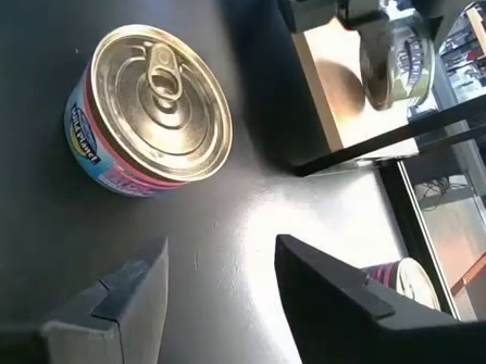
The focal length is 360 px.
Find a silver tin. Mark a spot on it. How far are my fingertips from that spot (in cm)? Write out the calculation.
Where the fingertips would meet: at (230, 251), depth ≈ 10.9 cm
Silver tin: at (147, 116), depth ≈ 16.7 cm
Forward = object depth - fingertip depth = 16.7 - 10.9 = 5.8 cm
Right of the fingertips ≈ -3.3 cm
Down from the fingertips ≈ -5.3 cm
Distance = sqrt(forward^2 + right^2 + down^2) = sqrt(5.8^2 + (-3.3)^2 + (-5.3)^2) = 8.5 cm
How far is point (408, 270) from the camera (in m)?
0.304
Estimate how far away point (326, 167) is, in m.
0.300
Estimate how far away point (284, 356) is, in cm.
24.0
